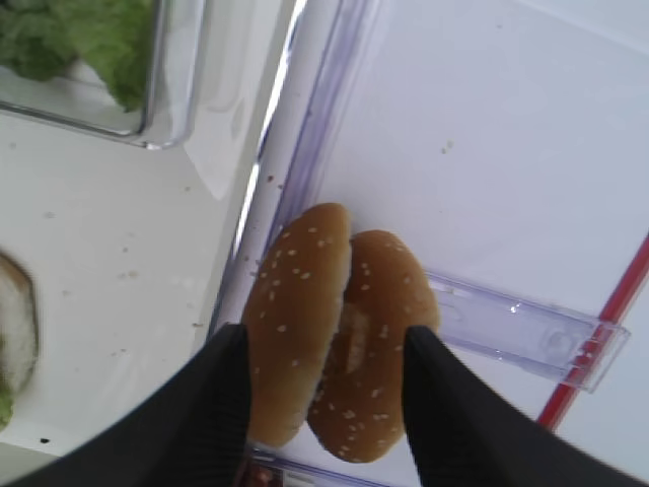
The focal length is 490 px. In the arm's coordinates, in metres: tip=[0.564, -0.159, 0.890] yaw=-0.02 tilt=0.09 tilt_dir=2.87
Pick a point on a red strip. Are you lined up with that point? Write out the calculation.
Red strip: at (564, 395)
Spot straight below the gripper: (334, 299)
Gap right in the picture ~ 0.116 m
Gap up in the picture ~ -0.100 m
Picture right, in the arm's axes = (cos(yaw), sin(yaw)) = (cos(-0.02), sin(-0.02)) = (1.000, -0.020)
Picture up, in the arm's axes = (-sin(yaw), cos(yaw)) = (0.020, 1.000)
Move = gap right * picture right + gap up * picture up = 0.116 * (1.000, -0.020) + (-0.100) * (0.020, 1.000) = (0.114, -0.102) m
New position = tip + move = (0.564, -0.159) + (0.114, -0.102) = (0.678, -0.261) m
Distance to move = sqrt(0.114**2 + (-0.102)**2) = 0.153 m
Lined up (within 0.02 m)? 0.153 >= 0.02, so no
